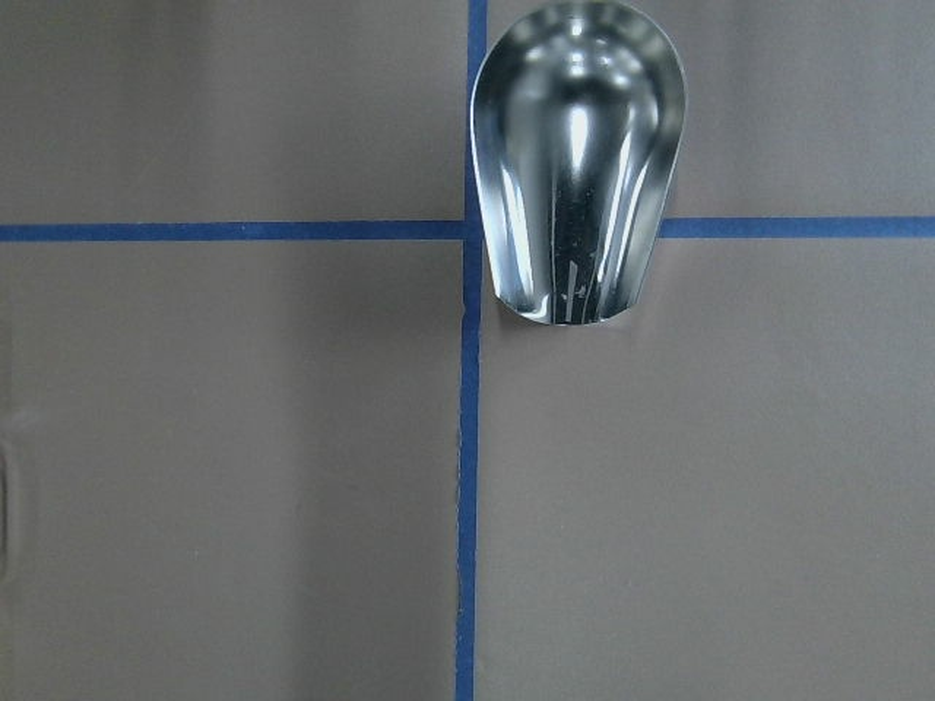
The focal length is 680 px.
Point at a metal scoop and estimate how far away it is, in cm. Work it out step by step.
Pixel: (577, 162)
Edges: (472, 162), (675, 162)
Size in the image = 675 - 472 = 203 px
Physical size ≈ 9.3 cm
Distance = focal length · physical size / size in the image = 680 · 9.3 / 203 = 31.2 cm
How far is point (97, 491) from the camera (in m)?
0.384
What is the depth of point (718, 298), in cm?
33.8
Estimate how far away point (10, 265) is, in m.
0.389
